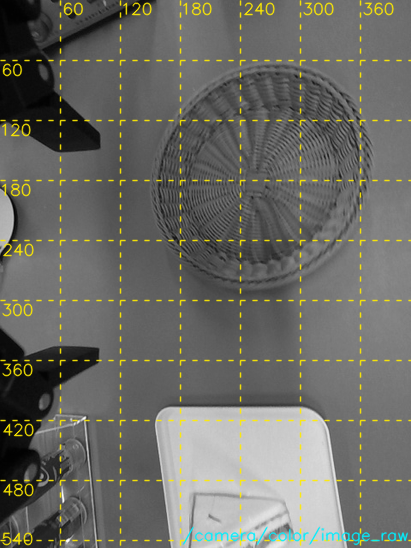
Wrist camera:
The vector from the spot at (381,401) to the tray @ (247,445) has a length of 0.196 metres.
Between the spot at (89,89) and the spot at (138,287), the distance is 0.376 metres.
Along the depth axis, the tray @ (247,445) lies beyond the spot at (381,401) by 0.067 metres.
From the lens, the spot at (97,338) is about 0.595 metres away.
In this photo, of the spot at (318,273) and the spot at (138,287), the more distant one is the spot at (138,287).
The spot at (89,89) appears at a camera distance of 0.604 metres.
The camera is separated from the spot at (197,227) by 0.498 metres.
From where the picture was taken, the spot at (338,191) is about 0.422 metres away.
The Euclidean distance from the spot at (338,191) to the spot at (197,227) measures 0.200 metres.
